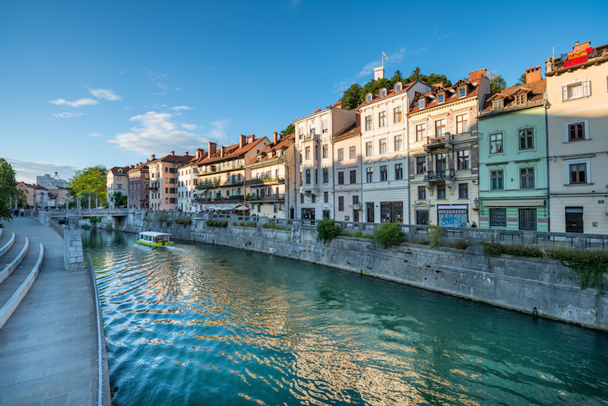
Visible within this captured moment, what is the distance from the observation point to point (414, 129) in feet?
95.6

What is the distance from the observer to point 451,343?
1225cm

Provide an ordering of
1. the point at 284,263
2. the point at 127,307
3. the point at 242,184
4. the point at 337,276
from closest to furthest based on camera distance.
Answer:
1. the point at 127,307
2. the point at 337,276
3. the point at 284,263
4. the point at 242,184

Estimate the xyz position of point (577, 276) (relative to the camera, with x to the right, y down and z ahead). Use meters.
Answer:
(12.39, 3.33, 13.34)

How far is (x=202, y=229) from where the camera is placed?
143ft

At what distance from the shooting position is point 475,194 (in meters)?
25.2

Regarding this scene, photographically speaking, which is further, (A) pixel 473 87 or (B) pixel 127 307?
(A) pixel 473 87

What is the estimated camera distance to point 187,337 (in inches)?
508

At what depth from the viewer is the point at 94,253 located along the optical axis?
118 feet

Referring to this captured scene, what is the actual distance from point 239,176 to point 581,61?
44.7 m

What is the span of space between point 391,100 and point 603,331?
979 inches

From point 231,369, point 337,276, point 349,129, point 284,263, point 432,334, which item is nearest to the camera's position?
point 231,369

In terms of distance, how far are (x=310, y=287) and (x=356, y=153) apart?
19.3m

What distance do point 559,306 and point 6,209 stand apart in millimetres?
28633

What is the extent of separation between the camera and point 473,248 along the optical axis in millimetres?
16859

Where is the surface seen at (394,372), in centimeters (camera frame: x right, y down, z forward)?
(316, 591, 1023)

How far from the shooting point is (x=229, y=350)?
11.8 meters

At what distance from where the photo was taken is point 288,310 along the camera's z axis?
52.9ft

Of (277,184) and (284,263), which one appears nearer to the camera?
(284,263)

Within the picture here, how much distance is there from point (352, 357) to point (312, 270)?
540 inches

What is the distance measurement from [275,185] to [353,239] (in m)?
22.7

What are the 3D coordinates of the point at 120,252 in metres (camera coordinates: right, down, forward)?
(-22.27, 6.04, 35.69)

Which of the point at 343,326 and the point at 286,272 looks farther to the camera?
the point at 286,272
